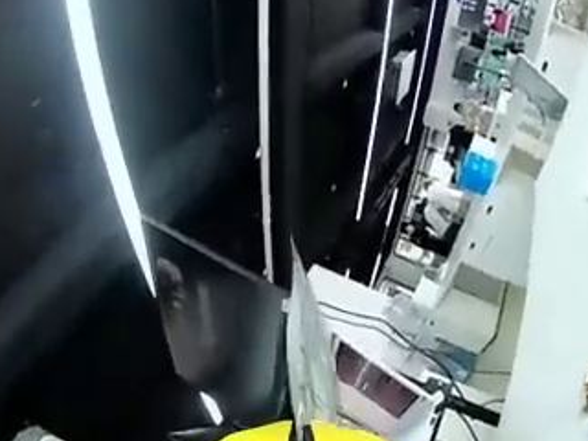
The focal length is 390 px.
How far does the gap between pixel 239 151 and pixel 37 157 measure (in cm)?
175.6

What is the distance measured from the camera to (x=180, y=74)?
8.128ft

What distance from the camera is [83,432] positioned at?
2465 millimetres

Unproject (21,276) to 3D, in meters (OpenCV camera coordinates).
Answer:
(-1.611, 0.293, 1.850)

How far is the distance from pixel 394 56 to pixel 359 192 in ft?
6.336

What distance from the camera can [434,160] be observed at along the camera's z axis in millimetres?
5429

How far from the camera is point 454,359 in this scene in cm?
348.6

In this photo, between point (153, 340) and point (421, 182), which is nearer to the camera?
point (153, 340)

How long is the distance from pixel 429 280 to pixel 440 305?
1.050 ft

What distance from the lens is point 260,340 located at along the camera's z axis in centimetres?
71.8

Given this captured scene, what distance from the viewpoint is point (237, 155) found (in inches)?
127.73

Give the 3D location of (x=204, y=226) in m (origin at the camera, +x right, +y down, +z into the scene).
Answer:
(-0.744, 0.048, 3.176)

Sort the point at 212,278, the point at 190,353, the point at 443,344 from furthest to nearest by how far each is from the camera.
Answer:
the point at 443,344 → the point at 190,353 → the point at 212,278

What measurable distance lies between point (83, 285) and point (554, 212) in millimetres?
2553

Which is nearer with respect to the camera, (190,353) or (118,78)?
(190,353)

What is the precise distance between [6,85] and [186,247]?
5.503 feet

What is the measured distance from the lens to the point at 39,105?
1.691m

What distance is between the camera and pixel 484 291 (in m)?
3.396

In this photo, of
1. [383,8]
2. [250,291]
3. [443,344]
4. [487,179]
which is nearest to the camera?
[250,291]

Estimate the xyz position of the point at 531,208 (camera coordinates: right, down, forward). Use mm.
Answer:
(1675, -115, 2364)

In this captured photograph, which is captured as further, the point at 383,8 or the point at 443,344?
the point at 383,8

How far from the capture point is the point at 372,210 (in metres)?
5.790

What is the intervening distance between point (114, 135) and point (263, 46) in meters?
1.495
